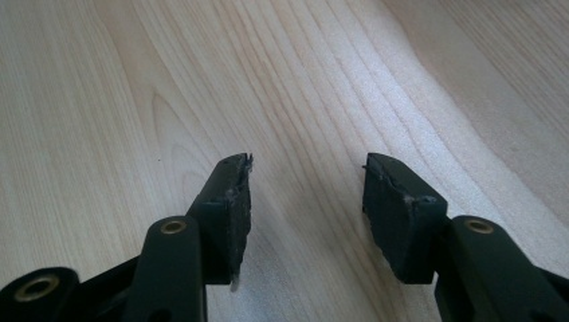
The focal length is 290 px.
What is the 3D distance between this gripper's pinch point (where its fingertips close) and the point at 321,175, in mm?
9

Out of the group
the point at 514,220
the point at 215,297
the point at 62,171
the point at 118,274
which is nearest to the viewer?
the point at 118,274

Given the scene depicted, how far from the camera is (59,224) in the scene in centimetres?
15.0

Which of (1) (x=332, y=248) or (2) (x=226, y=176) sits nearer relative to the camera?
(2) (x=226, y=176)

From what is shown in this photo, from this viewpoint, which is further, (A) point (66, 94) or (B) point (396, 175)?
(A) point (66, 94)

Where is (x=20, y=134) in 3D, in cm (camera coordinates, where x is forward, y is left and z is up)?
(16.9, 15.3, 1.5)

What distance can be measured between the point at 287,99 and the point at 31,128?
15.3cm

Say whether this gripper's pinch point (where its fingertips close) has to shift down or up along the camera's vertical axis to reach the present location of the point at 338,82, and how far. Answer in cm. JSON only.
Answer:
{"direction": "up", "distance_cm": 4.0}

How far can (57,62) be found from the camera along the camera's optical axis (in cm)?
17.1

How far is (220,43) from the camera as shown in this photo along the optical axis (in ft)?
0.467

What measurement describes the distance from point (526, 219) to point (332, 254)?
0.221ft

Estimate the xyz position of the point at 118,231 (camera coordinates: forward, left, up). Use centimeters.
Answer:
(14.0, 8.0, -3.4)

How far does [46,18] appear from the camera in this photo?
0.591 ft

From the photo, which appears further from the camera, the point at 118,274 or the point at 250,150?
the point at 250,150

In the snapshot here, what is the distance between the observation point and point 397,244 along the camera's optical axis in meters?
0.075

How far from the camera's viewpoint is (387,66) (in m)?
0.119

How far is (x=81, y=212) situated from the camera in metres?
0.148

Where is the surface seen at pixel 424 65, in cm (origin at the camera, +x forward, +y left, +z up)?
(11.5, -5.6, 3.8)

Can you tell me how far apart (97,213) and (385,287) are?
13.8 centimetres

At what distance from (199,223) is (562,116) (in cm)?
12.5

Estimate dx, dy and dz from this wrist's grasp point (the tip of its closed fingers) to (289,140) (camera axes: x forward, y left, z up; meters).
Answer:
(0.012, 0.007, 0.015)

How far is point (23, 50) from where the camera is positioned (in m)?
0.181

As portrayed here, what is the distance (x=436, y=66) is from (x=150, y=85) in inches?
5.24

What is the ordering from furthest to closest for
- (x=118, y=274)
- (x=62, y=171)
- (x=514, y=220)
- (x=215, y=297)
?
(x=62, y=171), (x=215, y=297), (x=514, y=220), (x=118, y=274)

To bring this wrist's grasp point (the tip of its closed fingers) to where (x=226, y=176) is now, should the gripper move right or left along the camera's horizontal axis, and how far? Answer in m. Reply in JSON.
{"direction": "left", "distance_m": 0.025}

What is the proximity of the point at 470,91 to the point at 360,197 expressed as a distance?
0.058 meters

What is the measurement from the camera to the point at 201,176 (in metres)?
0.133
